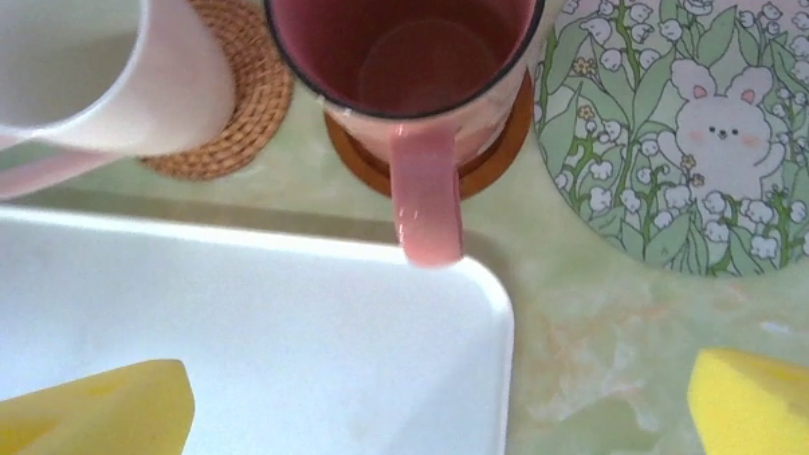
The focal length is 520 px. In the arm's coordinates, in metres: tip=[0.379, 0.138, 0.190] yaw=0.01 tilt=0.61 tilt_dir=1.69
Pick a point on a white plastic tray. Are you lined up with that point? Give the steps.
White plastic tray: pixel (264, 348)
Going straight down, the gripper lands at: (468, 306)
Gap right in the picture ≈ -0.105 m
Gap up in the picture ≈ -0.019 m
Picture right, in the arm's axes = (cos(yaw), sin(yaw)) = (cos(0.01), sin(0.01)) = (1.000, 0.010)
Picture up, in the arm's axes = (-sin(yaw), cos(yaw)) = (-0.010, 1.000)
Move = gap right × picture right + gap up × picture up = -0.105 × (1.000, 0.010) + (-0.019) × (-0.010, 1.000) = (-0.105, -0.020) m
Target = tip + move = (0.379, 0.138) + (-0.105, -0.020) = (0.274, 0.118) m
Length of the move = √((-0.105)² + (-0.020)²) = 0.107 m
Lined up (within 0.02 m)? 0.107 ≥ 0.02, so no
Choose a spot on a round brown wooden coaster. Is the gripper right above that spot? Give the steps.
Round brown wooden coaster: pixel (501, 156)
Going straight down, the gripper lands at: (468, 306)
Gap right in the picture ≈ 0.020 m
Gap up in the picture ≈ 0.074 m
Picture right, in the arm's axes = (cos(yaw), sin(yaw)) = (cos(0.01), sin(0.01)) = (1.000, 0.010)
Picture up, in the arm's axes = (-sin(yaw), cos(yaw)) = (-0.010, 1.000)
Move = gap right × picture right + gap up × picture up = 0.020 × (1.000, 0.010) + 0.074 × (-0.010, 1.000) = (0.019, 0.074) m
Target = tip + move = (0.379, 0.138) + (0.019, 0.074) = (0.398, 0.212) m
Length of the move = √(0.019² + 0.074²) = 0.076 m
Lined up (within 0.02 m)? 0.076 ≥ 0.02, so no
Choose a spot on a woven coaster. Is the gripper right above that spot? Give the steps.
Woven coaster: pixel (252, 99)
Going straight down, the gripper lands at: (468, 306)
Gap right in the picture ≈ -0.112 m
Gap up in the picture ≈ 0.112 m
Picture right, in the arm's axes = (cos(yaw), sin(yaw)) = (cos(0.01), sin(0.01)) = (1.000, 0.010)
Picture up, in the arm's axes = (-sin(yaw), cos(yaw)) = (-0.010, 1.000)
Move = gap right × picture right + gap up × picture up = -0.112 × (1.000, 0.010) + 0.112 × (-0.010, 1.000) = (-0.113, 0.111) m
Target = tip + move = (0.379, 0.138) + (-0.113, 0.111) = (0.266, 0.249) m
Length of the move = √((-0.113)² + 0.111²) = 0.158 m
Lined up (within 0.02 m)? 0.158 ≥ 0.02, so no
